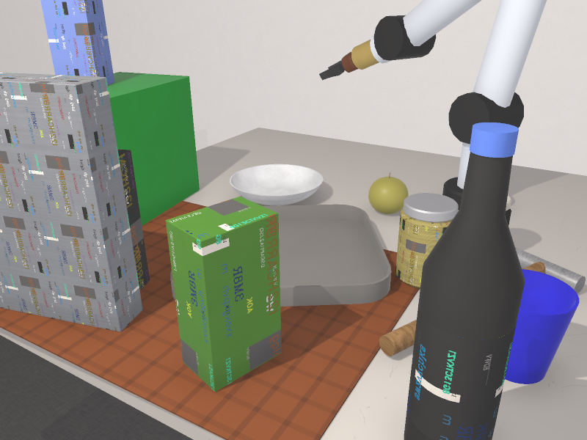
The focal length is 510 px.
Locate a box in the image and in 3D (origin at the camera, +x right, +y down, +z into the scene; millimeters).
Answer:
[227, 288], at (-66, 68, 502)

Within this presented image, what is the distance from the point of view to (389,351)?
1.905ft

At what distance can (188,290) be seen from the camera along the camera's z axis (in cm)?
51.3

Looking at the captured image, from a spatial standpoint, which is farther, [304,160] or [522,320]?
[304,160]

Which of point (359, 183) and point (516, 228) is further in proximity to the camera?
point (359, 183)

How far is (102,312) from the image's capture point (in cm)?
62.7

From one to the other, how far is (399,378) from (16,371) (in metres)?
1.75

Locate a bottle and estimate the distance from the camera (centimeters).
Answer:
(468, 303), 36.8 centimeters

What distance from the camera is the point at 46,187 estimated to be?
0.57 meters

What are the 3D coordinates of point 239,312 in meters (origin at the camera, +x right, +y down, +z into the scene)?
(-0.056, 0.096, 0.524)

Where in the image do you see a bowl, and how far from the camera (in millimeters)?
[276,183], 1093 millimeters

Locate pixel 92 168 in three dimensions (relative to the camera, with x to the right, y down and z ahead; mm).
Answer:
(-216, -56, 546)

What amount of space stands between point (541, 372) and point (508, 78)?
0.53 meters

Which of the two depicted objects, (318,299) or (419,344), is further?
(318,299)

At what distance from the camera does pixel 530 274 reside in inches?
22.44

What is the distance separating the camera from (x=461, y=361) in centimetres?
38.9

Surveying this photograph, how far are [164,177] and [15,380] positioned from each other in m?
1.30

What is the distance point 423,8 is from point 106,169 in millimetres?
725

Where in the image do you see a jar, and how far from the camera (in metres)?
(421,232), 0.678 metres

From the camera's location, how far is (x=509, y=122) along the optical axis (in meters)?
0.91

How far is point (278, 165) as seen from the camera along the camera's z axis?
3.637 ft
